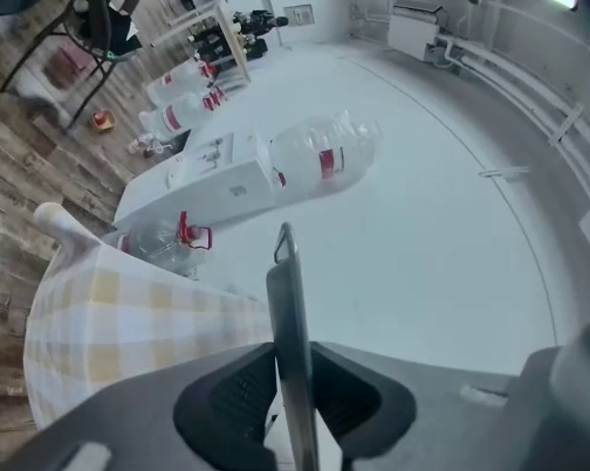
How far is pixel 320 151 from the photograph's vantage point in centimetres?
68.3

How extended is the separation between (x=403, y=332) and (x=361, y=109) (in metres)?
1.47

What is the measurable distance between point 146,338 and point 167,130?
5.060 ft

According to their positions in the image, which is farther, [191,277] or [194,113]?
[194,113]

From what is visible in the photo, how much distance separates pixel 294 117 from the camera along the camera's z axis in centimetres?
123.6

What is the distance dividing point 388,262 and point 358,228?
0.18 m

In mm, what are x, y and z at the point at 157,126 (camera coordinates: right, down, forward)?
(-1013, -853, 1024)

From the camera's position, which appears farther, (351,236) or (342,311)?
(351,236)

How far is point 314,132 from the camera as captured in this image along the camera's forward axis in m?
0.68

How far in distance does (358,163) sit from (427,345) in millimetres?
782

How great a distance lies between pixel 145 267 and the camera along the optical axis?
5.99 inches

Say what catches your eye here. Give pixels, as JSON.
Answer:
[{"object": "tray", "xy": [288, 339]}]

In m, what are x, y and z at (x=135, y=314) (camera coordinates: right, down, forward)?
(-0.153, 0.073, 0.121)

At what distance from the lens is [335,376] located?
2.73 inches

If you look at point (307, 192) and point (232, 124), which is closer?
point (307, 192)

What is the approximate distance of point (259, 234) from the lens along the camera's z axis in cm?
79.5

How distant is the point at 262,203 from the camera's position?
815mm

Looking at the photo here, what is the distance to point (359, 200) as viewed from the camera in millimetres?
797
